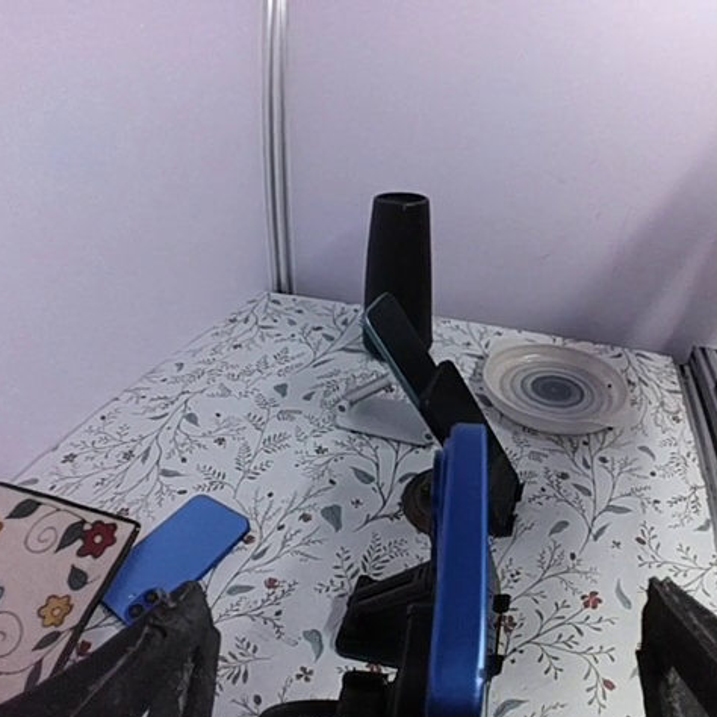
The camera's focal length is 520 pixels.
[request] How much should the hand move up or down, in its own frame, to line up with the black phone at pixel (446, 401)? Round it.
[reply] Down by 12cm.
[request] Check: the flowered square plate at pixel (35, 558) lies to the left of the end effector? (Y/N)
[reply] Y.
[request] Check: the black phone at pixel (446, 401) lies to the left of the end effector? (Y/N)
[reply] N.
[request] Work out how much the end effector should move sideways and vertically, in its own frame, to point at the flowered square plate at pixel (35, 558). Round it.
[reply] Left by 34cm, then down by 22cm.
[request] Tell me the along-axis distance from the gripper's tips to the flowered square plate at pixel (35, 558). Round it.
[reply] Approximately 17cm.
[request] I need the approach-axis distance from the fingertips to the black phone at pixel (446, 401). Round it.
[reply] Approximately 29cm.
